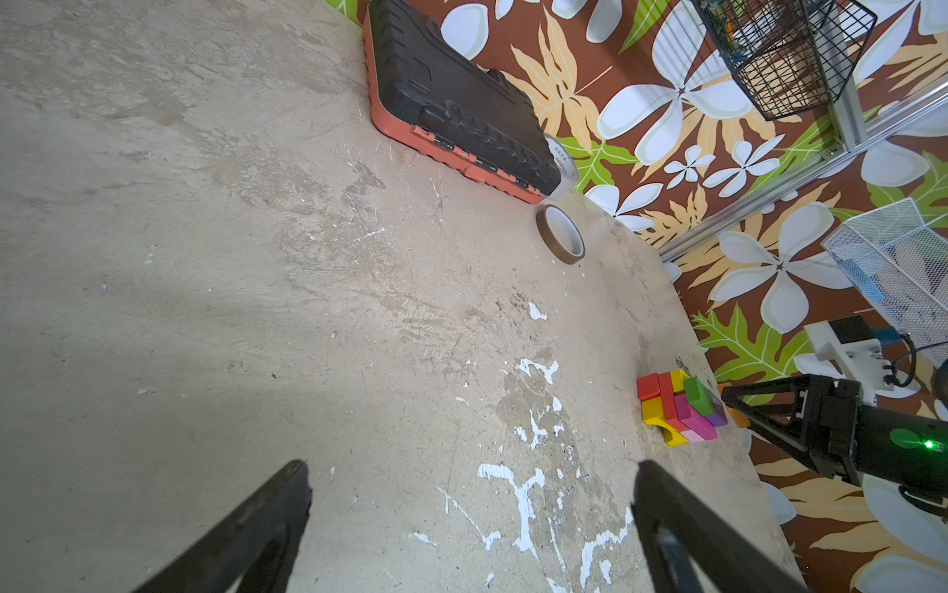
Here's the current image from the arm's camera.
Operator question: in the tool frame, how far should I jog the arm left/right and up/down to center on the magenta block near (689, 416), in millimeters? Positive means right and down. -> [255, 205]
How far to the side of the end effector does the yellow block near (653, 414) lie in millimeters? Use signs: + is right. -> 233
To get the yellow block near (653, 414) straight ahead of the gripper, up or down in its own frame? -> down
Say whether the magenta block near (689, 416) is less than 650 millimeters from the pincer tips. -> yes
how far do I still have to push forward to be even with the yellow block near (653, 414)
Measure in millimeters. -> 247
